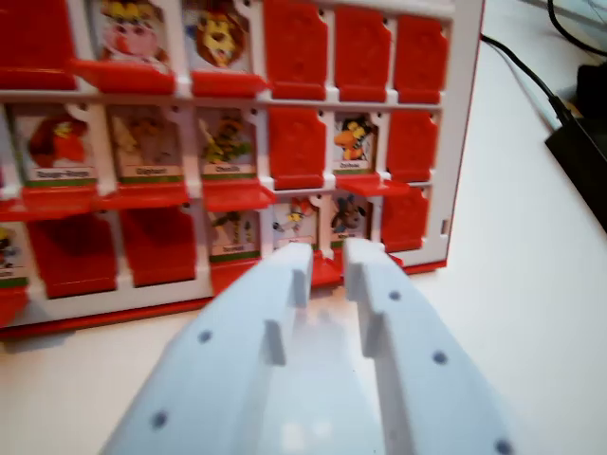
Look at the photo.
Query: How distant is the white table at (x=531, y=284) from the red-and-white game board at (x=455, y=142)? [centimeters] Just the number.
Result: 12.1
Query: The lion card at (x=220, y=38): less than 30 cm from camera? (Y/N)
Result: Y
Query: Checking: how far is the red-and-white game board at (x=455, y=142) from my camera right now? [centimeters] Just the number.
Result: 17.5
Query: the white table at (x=531, y=284) further than 30 cm from cam
(Y/N)
Result: N
Query: checking depth order, the surface at (x=401, y=105) or the surface at (x=81, y=243) nearer the camera?
Result: surface at (x=81, y=243)
Query: Please report the distance between the lens and the surface at (x=91, y=140). [centimeters] Just the number.
Result: 12.3
Query: Depth comparison between the surface at (x=550, y=375) and the surface at (x=380, y=65): which is farther?
Result: surface at (x=550, y=375)
Query: How far is the surface at (x=94, y=88) from where the picture was taken? [centimeters] Just the number.
Result: 11.7
